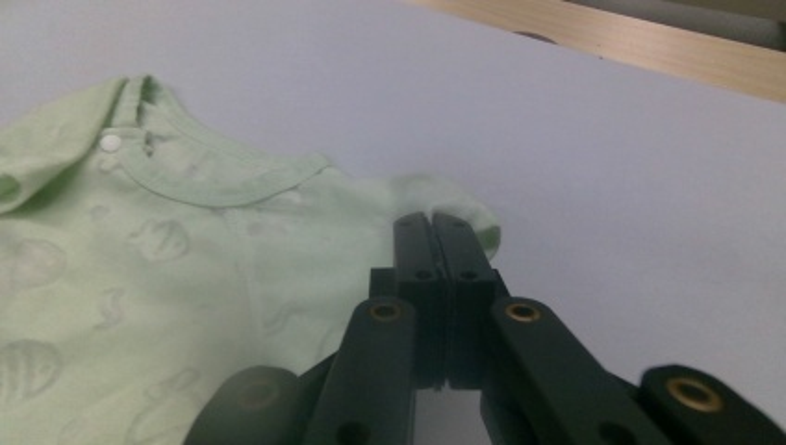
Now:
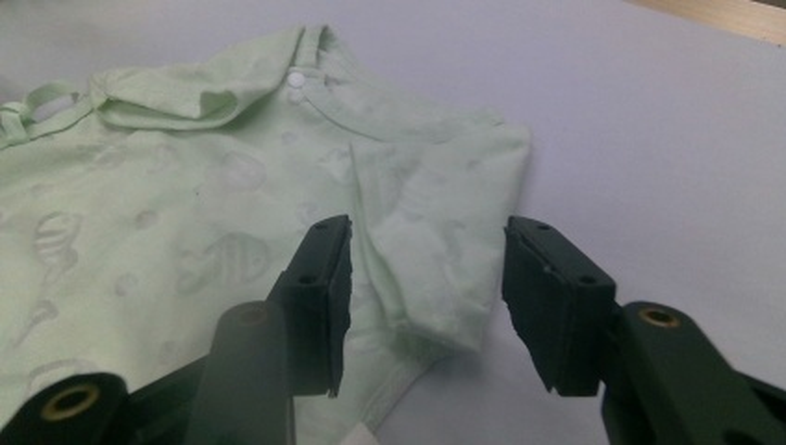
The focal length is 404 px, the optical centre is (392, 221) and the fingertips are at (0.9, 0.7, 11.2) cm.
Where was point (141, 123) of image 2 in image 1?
out of view
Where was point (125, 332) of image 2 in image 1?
out of view
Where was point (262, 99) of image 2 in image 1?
[66, 171]
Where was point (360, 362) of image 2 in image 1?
out of view
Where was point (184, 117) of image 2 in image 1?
out of view
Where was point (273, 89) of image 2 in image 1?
[79, 159]
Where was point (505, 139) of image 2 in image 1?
[325, 189]
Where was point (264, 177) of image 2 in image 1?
[63, 264]
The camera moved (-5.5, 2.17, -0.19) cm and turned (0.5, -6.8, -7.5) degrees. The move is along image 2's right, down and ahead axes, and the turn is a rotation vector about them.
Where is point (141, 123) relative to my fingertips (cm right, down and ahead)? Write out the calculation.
Same point in image 1: out of view, so can't triangulate
Depth ≈ 19.0 cm
Right of the camera = (x − centre x) × depth / focal length = (141 − 392) × 19.0 / 404 = -11.8 cm
Down from the camera = (y − centre y) × depth / focal length = (123 − 221) × 19.0 / 404 = -4.6 cm
Offset = (right, down, depth) − fingertips = (-11.8, -4.6, 19.0) − (0.9, 0.7, 11.2) = (-12.7, -5.3, 7.8) cm
Would the fingertips close on that exact spot? no
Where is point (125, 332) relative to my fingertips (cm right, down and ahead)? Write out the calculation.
Same point in image 1: out of view, so can't triangulate
Depth ≈ 13.3 cm
Right of the camera = (x − centre x) × depth / focal length = (125 − 392) × 13.3 / 404 = -8.8 cm
Down from the camera = (y − centre y) × depth / focal length = (332 − 221) × 13.3 / 404 = 3.7 cm
Offset = (right, down, depth) − fingertips = (-8.8, 3.7, 13.3) − (0.9, 0.7, 11.2) = (-9.7, 3.0, 2.1) cm
Would the fingertips close on that exact spot? no
